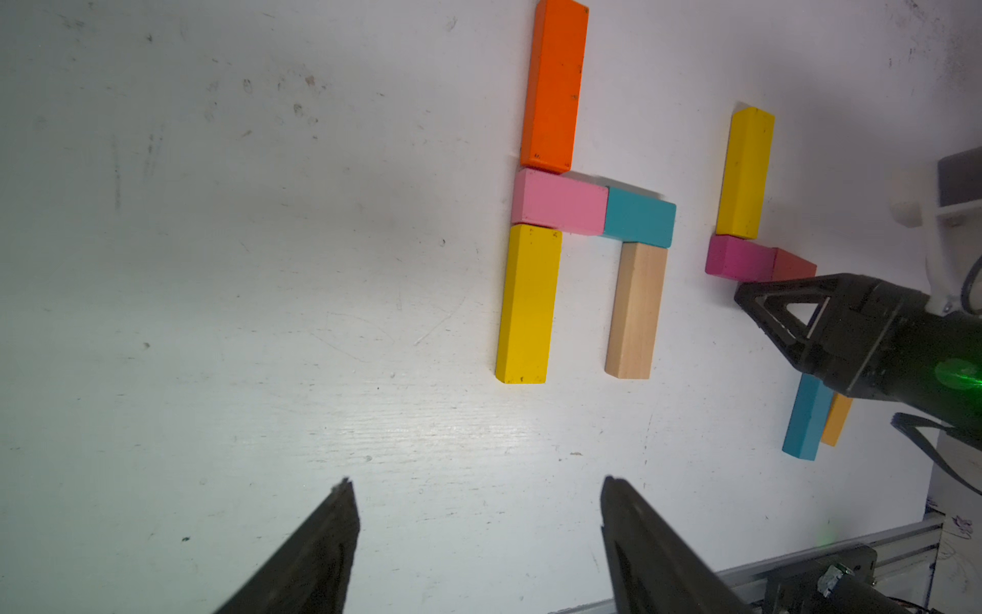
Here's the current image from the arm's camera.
Centering the tool tip on the teal block seen at (639, 216) calls for a sideways translation of four inches to the right.
The three-part move needed to put the fingertips on the pink block seen at (554, 201) is two inches to the right, two inches up and six inches forward.
Along the gripper's pointing direction, the yellow block seen at (523, 337) lies ahead of the fingertips by four inches.
